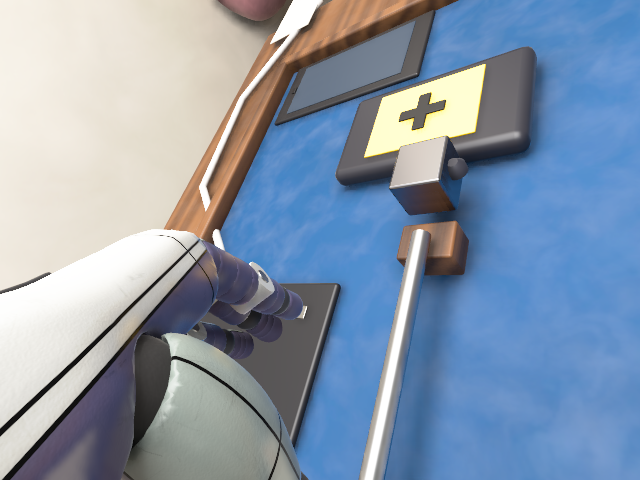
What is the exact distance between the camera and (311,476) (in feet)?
1.199

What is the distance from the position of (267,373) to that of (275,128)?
19.48 inches

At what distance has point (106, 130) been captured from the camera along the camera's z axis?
1.187 metres

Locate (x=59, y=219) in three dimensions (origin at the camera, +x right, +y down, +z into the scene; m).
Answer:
(-0.688, -0.054, 1.076)

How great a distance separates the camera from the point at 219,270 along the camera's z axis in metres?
0.139

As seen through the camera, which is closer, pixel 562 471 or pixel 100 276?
pixel 100 276

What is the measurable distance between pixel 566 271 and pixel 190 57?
1441mm

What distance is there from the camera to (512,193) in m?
0.402

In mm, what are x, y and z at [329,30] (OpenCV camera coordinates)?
(21, -468, 910)

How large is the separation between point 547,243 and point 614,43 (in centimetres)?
24.9

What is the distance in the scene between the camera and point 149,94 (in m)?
1.299

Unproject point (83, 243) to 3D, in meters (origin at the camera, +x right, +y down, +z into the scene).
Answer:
(-0.649, 0.010, 1.117)

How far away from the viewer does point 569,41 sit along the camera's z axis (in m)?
0.467

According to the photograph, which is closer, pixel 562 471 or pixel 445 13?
pixel 562 471

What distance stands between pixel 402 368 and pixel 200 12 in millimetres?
1564

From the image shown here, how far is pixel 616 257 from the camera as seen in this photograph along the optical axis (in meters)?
0.317

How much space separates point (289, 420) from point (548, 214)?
0.311 metres

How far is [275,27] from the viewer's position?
1.783 meters

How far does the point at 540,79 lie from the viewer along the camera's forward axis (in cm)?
46.1

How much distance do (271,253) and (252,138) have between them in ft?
0.961

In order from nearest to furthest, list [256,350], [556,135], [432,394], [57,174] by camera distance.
[432,394]
[556,135]
[256,350]
[57,174]

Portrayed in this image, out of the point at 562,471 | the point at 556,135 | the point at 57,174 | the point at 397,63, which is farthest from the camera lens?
the point at 57,174

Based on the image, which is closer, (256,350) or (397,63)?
(256,350)
